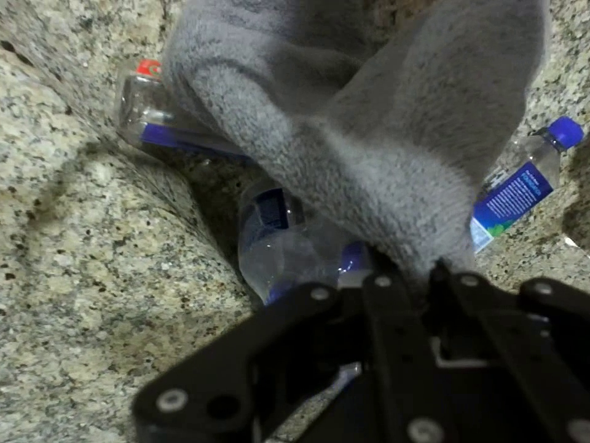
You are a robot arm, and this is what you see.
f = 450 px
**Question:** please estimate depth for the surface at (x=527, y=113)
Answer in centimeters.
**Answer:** 46.3 centimeters

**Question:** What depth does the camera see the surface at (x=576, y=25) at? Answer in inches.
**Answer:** 16.6 inches

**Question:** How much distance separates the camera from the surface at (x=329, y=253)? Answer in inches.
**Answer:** 13.7 inches

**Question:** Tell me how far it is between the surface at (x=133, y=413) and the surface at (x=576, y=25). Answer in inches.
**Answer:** 19.9 inches

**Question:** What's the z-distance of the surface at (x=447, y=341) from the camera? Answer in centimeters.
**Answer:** 12.9 centimeters

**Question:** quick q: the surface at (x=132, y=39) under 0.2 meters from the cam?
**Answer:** No

